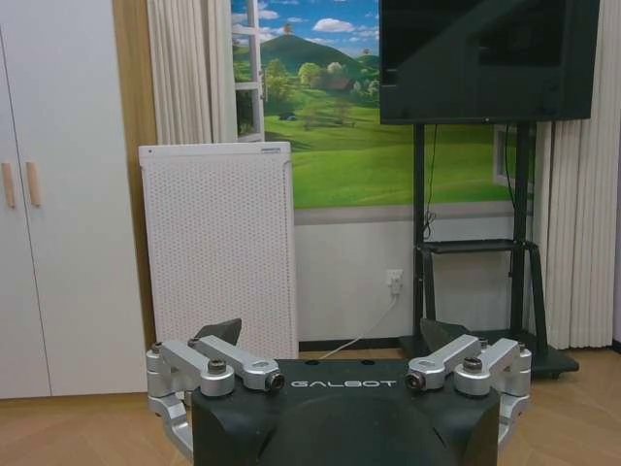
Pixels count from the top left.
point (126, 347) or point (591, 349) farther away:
Point (591, 349)
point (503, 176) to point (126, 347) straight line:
6.4 feet
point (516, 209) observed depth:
6.2 feet
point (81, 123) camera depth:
4.6 feet
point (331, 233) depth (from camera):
6.6 feet
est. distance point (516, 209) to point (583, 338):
2.5 feet
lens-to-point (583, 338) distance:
6.4 feet
